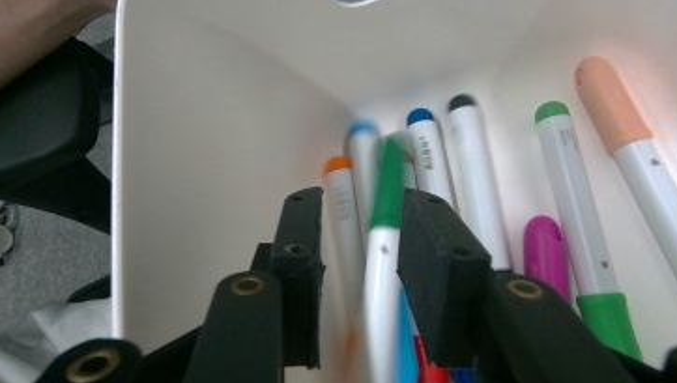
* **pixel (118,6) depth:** 9.9 centimetres.
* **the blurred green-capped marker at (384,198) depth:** 18.3 centimetres.
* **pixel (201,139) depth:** 11.8 centimetres.
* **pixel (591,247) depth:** 17.1 centimetres.
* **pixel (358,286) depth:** 19.4 centimetres.
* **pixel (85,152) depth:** 27.2 centimetres.
